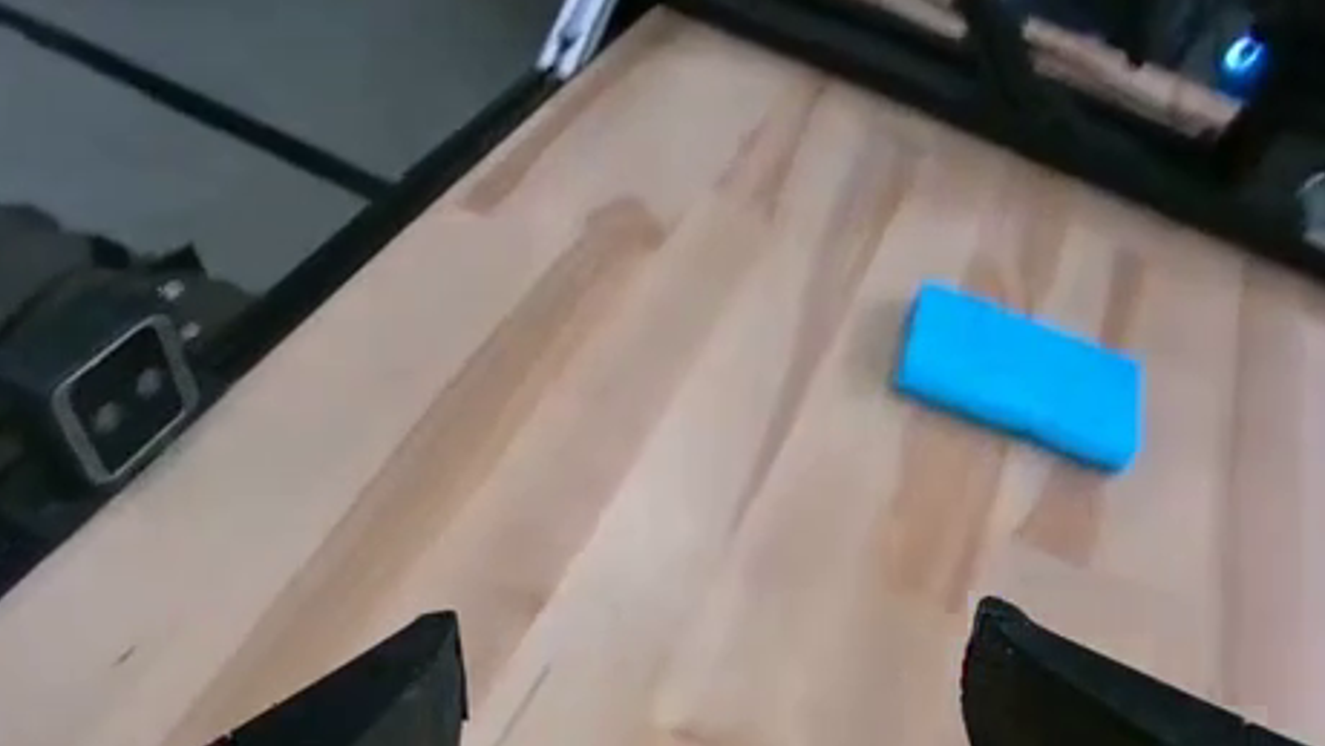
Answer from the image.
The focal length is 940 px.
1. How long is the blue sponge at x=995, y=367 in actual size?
0.103 m
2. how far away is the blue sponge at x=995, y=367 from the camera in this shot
0.399 m
